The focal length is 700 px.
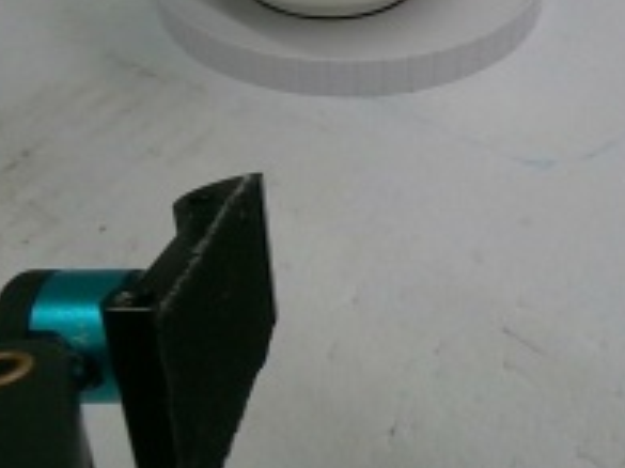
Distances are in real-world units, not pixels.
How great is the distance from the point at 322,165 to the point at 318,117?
0.083 feet

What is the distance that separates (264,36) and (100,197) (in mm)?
86

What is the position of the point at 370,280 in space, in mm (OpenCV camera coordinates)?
(17, 13, 201)

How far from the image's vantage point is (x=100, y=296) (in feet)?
0.28

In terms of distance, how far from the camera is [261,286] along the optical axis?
0.11m

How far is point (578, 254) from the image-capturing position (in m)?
0.20

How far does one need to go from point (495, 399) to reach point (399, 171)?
0.09 m

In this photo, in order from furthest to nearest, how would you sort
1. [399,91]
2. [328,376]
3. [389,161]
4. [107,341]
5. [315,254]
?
[399,91]
[389,161]
[315,254]
[328,376]
[107,341]

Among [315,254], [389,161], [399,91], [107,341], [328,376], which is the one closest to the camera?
[107,341]

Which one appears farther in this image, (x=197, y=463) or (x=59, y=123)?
(x=59, y=123)

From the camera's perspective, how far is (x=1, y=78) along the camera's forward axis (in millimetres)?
283

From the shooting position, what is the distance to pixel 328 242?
21.3 centimetres

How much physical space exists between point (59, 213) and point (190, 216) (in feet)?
0.47

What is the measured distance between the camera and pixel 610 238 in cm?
20.4

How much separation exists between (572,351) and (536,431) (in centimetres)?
2.7

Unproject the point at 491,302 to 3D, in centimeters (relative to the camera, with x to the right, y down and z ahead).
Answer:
(5.1, 1.9, 19.2)

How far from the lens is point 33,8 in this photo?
318mm

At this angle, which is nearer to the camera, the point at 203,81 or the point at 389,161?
the point at 389,161

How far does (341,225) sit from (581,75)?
0.12 meters

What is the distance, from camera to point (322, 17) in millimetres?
274

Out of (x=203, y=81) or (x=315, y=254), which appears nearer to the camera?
(x=315, y=254)

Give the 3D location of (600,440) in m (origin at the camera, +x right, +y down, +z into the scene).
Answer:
(0.071, 0.051, 0.160)

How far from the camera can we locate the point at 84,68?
0.28 m
